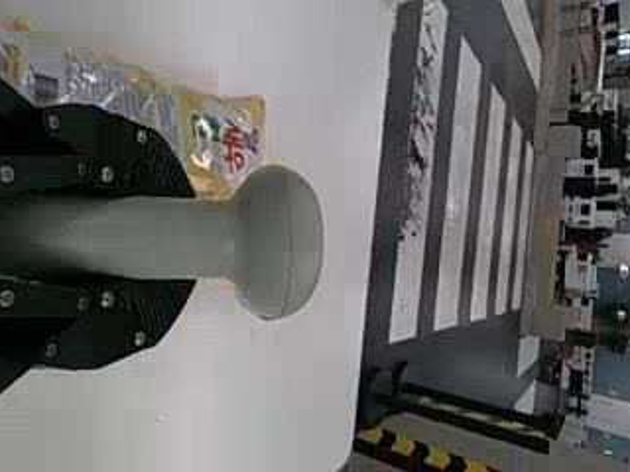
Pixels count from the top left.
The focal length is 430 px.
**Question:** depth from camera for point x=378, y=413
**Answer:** 7.8 ft

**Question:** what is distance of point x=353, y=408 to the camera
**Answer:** 2.3 ft

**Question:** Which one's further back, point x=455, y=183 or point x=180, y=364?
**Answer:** point x=455, y=183

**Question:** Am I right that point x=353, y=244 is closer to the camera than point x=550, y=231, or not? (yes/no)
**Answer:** yes

